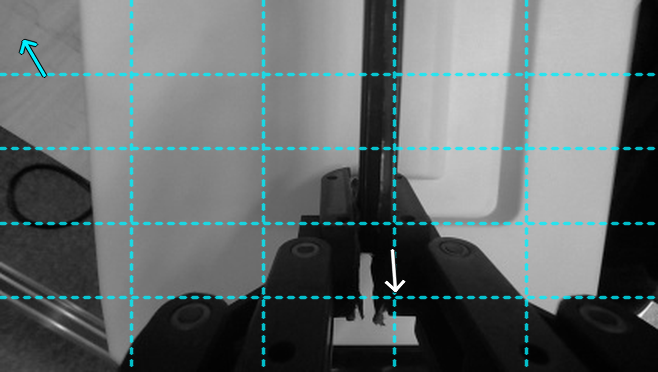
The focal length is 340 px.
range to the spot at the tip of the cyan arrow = 9.3 inches
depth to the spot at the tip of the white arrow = 3.2 inches
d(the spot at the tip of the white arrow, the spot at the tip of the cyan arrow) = 12.1 inches
